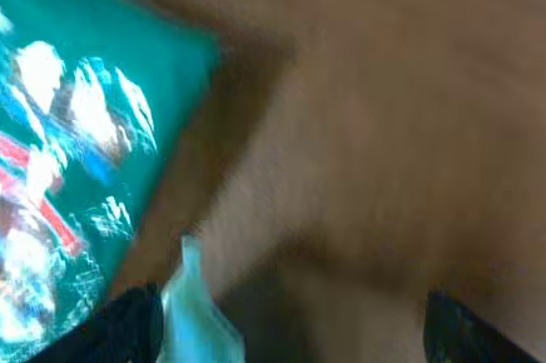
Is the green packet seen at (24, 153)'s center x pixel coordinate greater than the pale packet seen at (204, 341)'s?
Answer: no
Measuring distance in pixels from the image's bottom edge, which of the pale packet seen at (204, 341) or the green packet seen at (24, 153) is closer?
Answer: the pale packet
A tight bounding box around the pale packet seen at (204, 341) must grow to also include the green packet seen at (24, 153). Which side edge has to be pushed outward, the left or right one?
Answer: left
